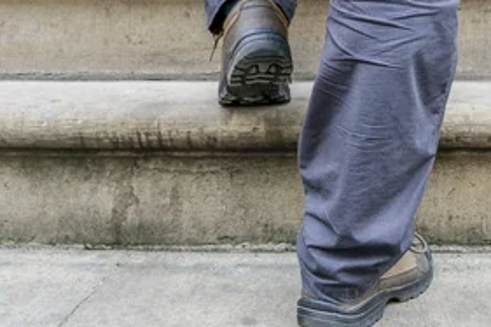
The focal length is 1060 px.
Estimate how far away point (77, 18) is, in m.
1.730
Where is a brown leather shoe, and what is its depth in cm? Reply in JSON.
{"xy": [373, 299], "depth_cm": 129.7}
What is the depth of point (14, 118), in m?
1.480
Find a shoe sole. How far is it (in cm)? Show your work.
Pixel: (355, 319)
Endpoints: (299, 326), (428, 285)
Size in pixels = sqrt((428 - 299)^2 + (326 - 285)^2) = 135 px
Actual size: about 16.4 cm
Distance from the camera = focal length * actual size / size in pixels = 1060 * 16.4 / 135 = 128.8 cm
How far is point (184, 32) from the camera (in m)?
1.714
